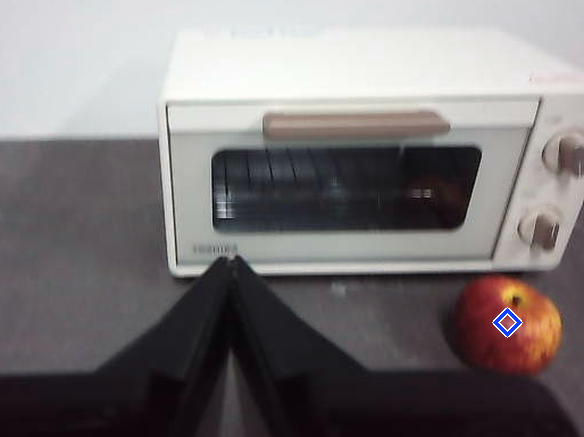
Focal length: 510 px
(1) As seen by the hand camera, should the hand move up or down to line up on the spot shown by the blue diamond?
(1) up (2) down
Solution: 2
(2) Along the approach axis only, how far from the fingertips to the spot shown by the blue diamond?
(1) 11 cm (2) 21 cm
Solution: 2
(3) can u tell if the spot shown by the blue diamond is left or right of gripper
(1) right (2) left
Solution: 1
